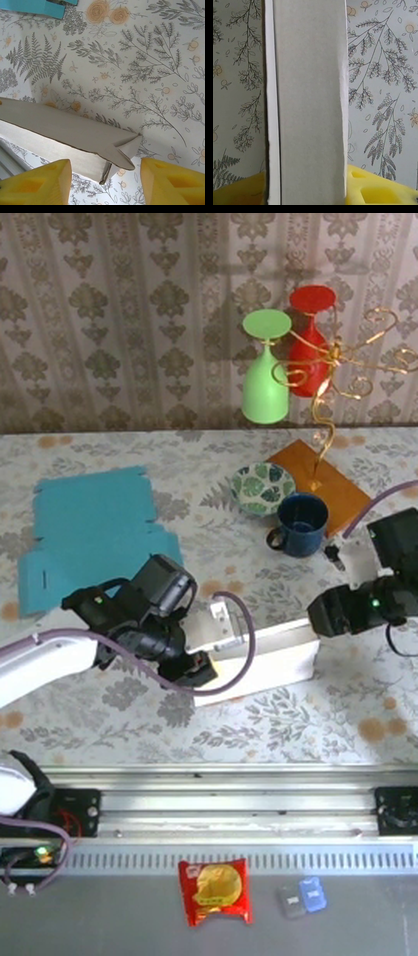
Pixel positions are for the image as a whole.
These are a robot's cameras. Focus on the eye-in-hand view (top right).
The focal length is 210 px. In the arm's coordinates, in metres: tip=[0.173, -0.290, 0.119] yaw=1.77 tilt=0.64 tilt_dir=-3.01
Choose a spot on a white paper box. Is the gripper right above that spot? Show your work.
White paper box: at (306, 79)
Going straight down, the gripper lands at: (312, 176)
Error right in the image ≈ -0.003 m
Error up in the image ≈ 0.036 m
Image right, in the arm's axes = (cos(yaw), sin(yaw)) = (cos(1.77), sin(1.77)) = (-0.198, 0.980)
Image up, in the arm's axes = (-sin(yaw), cos(yaw)) = (-0.980, -0.198)
Move = error right × image right + error up × image up = -0.003 × (-0.198, 0.980) + 0.036 × (-0.980, -0.198) = (-0.035, -0.010) m
Target = tip + move = (0.173, -0.290) + (-0.035, -0.010) = (0.138, -0.300) m
Length of the move = √((-0.035)² + (-0.010)²) = 0.036 m
Lined up (within 0.02 m)? 0.036 ≥ 0.02, so no
